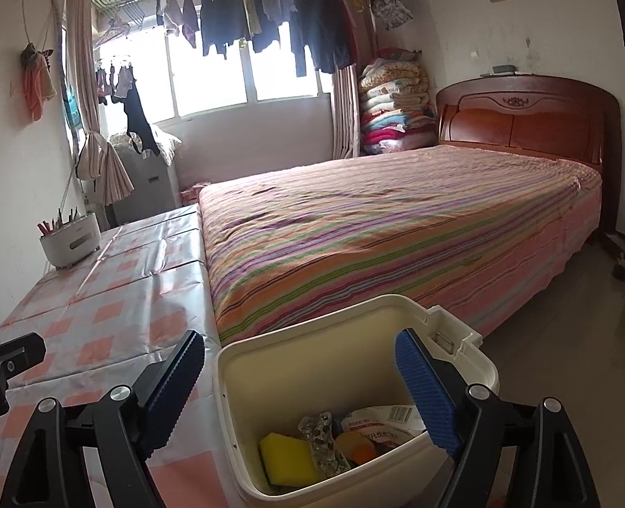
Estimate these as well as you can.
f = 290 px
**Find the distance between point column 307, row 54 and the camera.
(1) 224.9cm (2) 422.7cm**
(1)

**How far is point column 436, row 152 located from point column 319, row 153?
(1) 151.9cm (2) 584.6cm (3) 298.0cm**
(1)

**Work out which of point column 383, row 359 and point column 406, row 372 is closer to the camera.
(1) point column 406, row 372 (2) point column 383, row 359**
(1)

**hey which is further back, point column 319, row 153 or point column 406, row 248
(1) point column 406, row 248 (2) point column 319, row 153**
(2)

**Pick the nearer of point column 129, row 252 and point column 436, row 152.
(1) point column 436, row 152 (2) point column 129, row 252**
(2)

